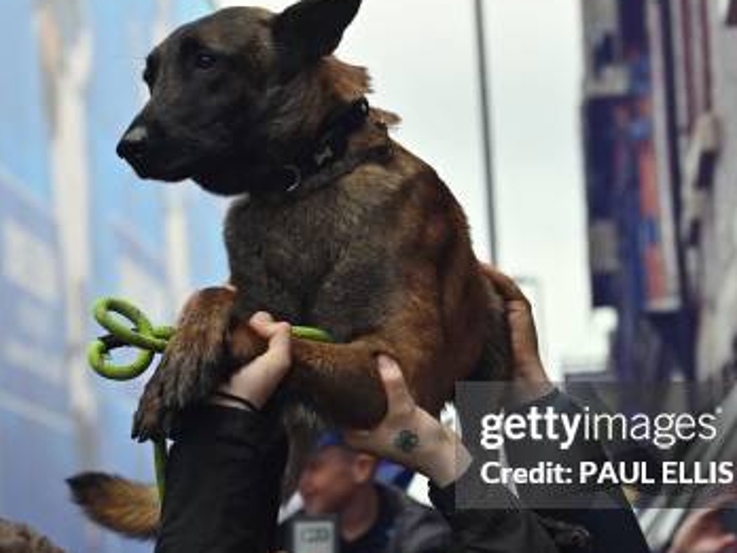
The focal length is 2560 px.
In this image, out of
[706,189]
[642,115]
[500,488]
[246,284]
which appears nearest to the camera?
[500,488]

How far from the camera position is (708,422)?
10.9ft

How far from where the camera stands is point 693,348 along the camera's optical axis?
87.1 ft

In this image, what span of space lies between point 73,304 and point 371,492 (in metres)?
14.1

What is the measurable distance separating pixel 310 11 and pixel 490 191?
2157 centimetres

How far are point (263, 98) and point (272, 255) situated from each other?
0.79 ft

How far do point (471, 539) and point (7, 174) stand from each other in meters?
16.4

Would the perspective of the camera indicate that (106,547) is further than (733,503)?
Yes

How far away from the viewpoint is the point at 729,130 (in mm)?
17493

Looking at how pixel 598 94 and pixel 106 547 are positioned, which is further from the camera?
pixel 598 94

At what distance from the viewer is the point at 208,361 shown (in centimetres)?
319

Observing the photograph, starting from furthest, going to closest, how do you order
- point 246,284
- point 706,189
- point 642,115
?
point 642,115, point 706,189, point 246,284

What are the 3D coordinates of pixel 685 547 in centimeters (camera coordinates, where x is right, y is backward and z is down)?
(78, -630, 67)

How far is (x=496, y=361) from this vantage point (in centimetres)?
390

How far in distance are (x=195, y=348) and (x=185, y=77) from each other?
29.1 inches

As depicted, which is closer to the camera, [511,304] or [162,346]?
[162,346]

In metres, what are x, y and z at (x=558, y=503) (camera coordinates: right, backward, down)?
(0.25, -3.34, 0.30)

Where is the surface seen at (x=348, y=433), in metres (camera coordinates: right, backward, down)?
(-0.03, -3.36, 0.21)

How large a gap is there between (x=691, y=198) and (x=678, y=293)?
483 cm

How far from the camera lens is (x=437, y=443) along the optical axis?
129 inches

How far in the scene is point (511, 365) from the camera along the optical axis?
392 cm

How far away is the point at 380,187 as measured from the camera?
3.72 meters

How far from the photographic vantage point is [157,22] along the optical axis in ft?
77.6
